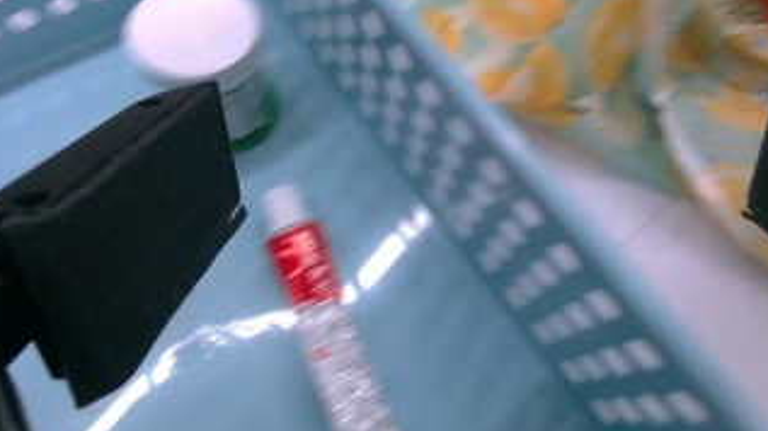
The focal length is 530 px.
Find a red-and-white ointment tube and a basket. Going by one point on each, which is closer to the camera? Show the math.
Red-and-white ointment tube: at (359, 417), depth ~ 15.8 cm
Basket: at (526, 345), depth ~ 19.1 cm
Depths: 15.8 < 19.1
Answer: red-and-white ointment tube
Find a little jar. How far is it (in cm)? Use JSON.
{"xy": [192, 27], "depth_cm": 16.9}
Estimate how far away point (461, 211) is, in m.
0.18
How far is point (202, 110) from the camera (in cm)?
7.8
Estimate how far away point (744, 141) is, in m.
0.20
